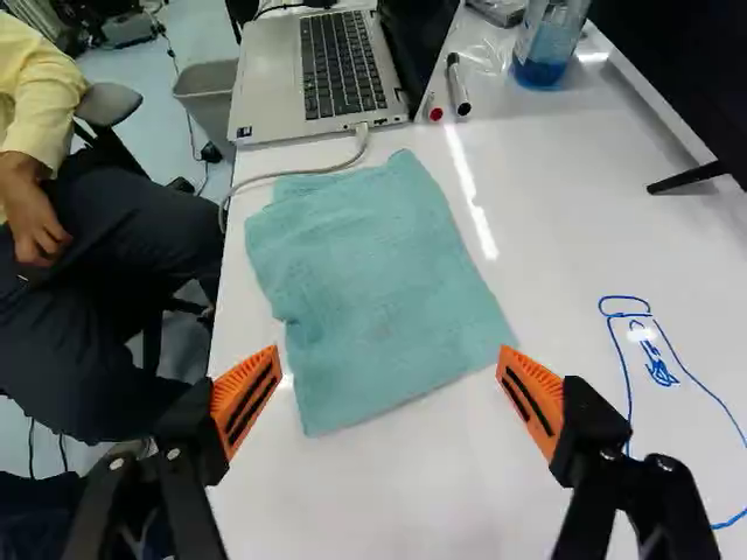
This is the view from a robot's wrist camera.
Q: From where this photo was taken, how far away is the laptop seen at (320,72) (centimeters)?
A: 38.6 centimeters.
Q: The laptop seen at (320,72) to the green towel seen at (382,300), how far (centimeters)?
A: 36.1 centimeters.
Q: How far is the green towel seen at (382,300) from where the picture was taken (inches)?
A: 8.8 inches.
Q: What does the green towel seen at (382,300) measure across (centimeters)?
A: 17.3 centimeters.
